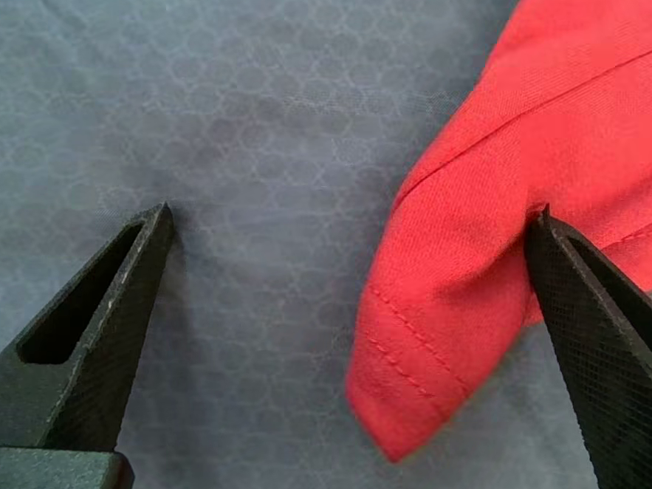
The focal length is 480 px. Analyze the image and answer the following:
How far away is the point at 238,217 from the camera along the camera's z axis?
0.12 meters

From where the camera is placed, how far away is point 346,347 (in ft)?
0.40

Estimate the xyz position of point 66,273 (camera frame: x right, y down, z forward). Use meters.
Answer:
(-0.060, 0.007, 0.110)

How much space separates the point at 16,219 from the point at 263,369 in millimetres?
67

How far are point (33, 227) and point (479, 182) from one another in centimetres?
10.3

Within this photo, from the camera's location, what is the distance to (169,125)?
115 mm

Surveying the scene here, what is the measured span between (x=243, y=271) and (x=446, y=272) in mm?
48

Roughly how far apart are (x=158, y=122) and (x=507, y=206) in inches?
3.33

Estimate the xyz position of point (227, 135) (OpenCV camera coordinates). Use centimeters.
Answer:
(-2.4, -2.6, 11.6)

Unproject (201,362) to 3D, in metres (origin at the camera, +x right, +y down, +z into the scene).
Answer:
(-0.030, 0.029, 0.116)

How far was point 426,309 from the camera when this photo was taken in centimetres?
10.9

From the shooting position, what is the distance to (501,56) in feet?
0.41

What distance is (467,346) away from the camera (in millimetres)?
112

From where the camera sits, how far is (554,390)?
132 millimetres

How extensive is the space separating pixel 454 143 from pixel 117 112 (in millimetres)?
81

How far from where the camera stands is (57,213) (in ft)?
0.36

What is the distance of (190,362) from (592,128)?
0.371ft

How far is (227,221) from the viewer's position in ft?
0.38
